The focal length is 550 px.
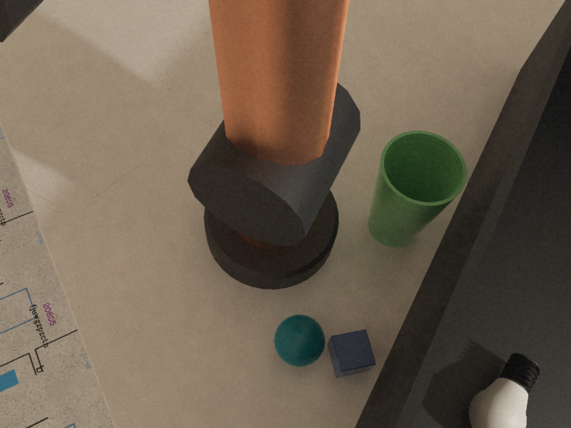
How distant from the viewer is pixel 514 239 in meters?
0.539

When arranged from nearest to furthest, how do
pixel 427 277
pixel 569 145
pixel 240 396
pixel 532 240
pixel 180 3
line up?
pixel 240 396 → pixel 427 277 → pixel 532 240 → pixel 569 145 → pixel 180 3

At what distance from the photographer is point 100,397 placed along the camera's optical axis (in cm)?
129.7

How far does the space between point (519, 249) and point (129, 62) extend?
0.454m

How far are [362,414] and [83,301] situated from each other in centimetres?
26.0

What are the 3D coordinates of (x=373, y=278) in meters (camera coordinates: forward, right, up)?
(0.515, 0.082, -0.060)

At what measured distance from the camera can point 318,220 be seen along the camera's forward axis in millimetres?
500

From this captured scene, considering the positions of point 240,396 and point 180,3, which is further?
point 180,3

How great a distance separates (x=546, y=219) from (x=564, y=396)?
17.1 centimetres

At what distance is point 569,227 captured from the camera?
1.799ft

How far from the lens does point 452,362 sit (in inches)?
18.96

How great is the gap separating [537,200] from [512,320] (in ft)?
0.440

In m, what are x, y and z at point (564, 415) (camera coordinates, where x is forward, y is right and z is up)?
(0.467, 0.236, -0.170)

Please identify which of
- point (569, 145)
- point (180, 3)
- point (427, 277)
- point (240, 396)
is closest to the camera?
point (240, 396)

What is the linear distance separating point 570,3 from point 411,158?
7.81 inches

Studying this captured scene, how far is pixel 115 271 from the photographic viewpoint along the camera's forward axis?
50.3 cm

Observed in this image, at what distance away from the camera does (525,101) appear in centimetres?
45.2

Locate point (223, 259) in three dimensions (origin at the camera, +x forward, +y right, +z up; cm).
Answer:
(48.1, -5.4, -3.9)

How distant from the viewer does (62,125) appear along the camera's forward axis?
569 millimetres

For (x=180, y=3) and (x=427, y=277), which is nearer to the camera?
(x=427, y=277)

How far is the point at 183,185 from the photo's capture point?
0.547 m

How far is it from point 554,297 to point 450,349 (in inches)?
4.60

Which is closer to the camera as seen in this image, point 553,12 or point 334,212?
point 334,212
